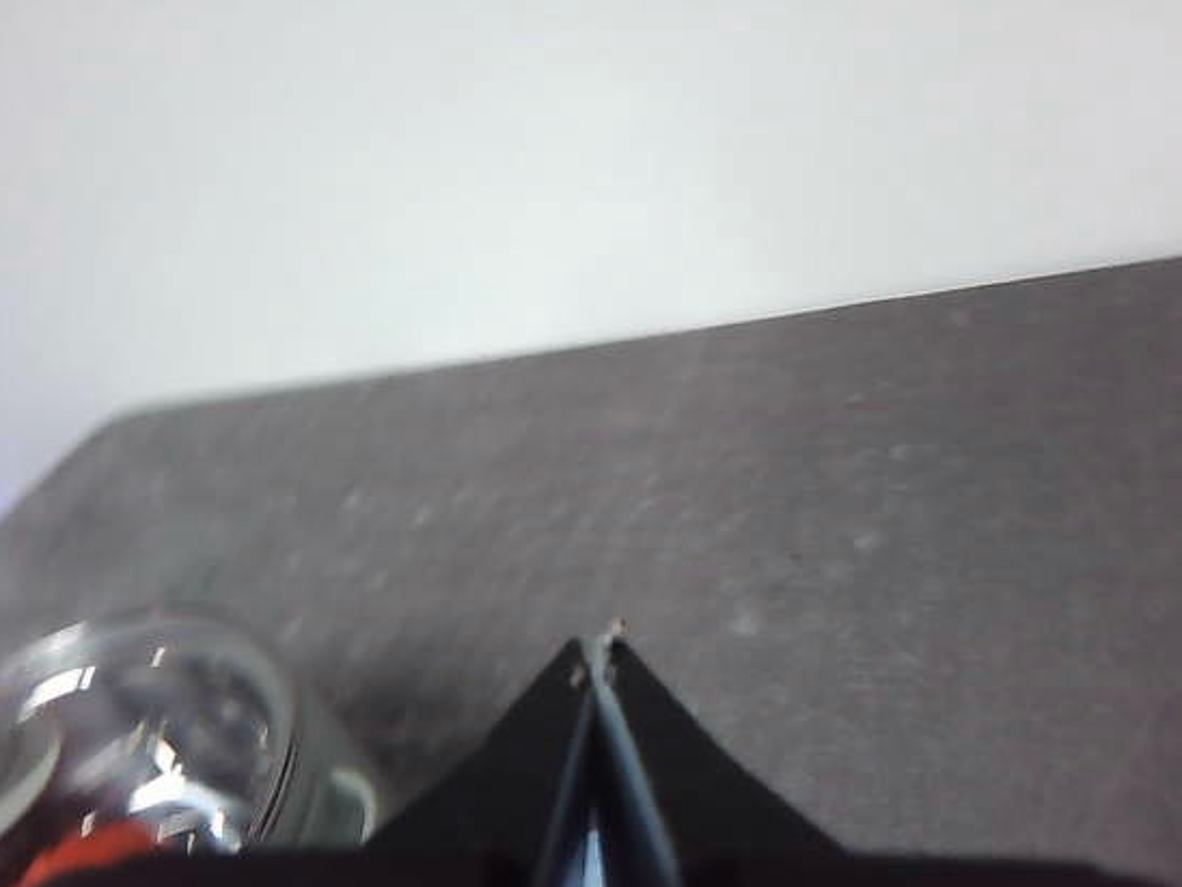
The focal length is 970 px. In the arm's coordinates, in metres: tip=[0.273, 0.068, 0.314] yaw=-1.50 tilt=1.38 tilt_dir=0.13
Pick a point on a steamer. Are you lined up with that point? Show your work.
Steamer: pixel (126, 737)
Spot straight below the gripper: below the picture
Offset right in the picture ≈ -0.301 m
Offset up in the picture ≈ 0.245 m
Picture right, in the arm's axes = (cos(yaw), sin(yaw)) = (cos(-1.50), sin(-1.50)) = (0.071, -0.997)
Picture up, in the arm's axes = (-sin(yaw), cos(yaw)) = (0.997, 0.071)
Move = offset right × picture right + offset up × picture up = -0.301 × (0.071, -0.997) + 0.245 × (0.997, 0.071) = (0.223, 0.317) m
Target = tip + move = (0.273, 0.068) + (0.223, 0.317) = (0.496, 0.385) m
Distance to move = √(0.223² + 0.317²) = 0.388 m
Lined up (within 0.02 m)? 0.388 ≥ 0.02, so no
